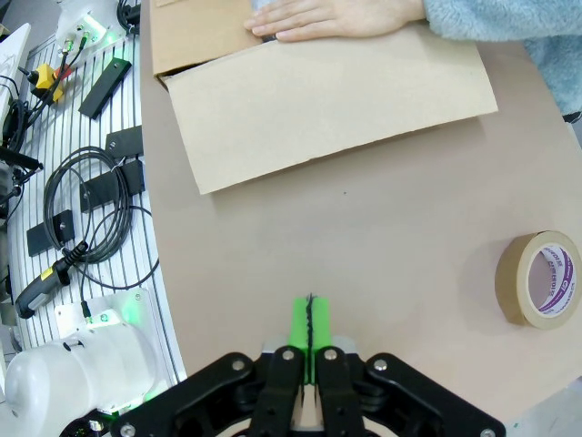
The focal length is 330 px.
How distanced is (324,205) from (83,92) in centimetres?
63.9

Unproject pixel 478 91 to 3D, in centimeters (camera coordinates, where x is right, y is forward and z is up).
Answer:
(20.6, 28.5, 14.4)

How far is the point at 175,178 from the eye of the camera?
15.67 inches

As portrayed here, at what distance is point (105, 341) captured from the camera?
0.43 metres

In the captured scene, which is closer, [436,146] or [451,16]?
[451,16]

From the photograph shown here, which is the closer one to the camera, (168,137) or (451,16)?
(451,16)

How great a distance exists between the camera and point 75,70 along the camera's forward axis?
0.64 m

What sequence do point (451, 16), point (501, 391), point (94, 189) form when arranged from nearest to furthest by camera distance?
point (451, 16), point (501, 391), point (94, 189)

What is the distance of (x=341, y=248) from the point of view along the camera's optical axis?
14.17 inches

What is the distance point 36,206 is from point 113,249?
26.4cm

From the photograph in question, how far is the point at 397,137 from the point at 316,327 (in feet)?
1.02

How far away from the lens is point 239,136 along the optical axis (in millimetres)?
303

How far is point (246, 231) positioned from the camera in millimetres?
376

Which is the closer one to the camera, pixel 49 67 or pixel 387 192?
pixel 387 192

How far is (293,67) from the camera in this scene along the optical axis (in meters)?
0.29

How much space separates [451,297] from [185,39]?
408 mm

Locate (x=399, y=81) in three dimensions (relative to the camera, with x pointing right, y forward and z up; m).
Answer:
(0.113, 0.286, 0.142)

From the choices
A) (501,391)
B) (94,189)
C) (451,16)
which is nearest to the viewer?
(451,16)

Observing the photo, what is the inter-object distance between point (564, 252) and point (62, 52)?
100.5cm

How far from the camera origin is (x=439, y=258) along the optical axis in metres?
0.34

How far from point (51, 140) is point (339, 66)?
26.69 inches

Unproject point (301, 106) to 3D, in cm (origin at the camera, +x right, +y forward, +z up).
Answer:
(1.7, 29.5, 11.3)

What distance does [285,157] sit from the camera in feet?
1.00
